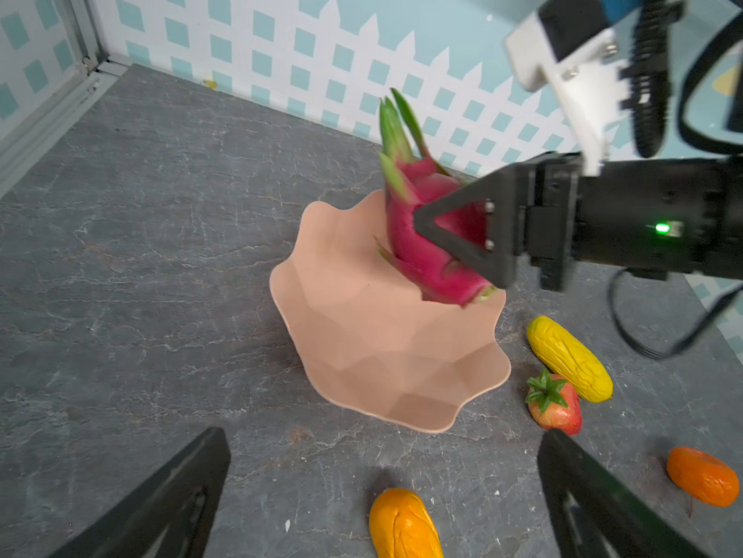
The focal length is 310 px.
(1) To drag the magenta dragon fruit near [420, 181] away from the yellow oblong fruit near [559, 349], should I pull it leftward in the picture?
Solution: Yes
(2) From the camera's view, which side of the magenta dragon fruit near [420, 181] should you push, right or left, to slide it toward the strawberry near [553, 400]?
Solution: Left
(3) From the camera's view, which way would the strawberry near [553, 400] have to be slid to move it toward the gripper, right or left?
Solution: Left
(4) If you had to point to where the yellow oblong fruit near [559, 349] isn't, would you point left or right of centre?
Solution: Left
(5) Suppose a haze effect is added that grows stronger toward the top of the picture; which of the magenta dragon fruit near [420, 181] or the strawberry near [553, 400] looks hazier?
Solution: The magenta dragon fruit
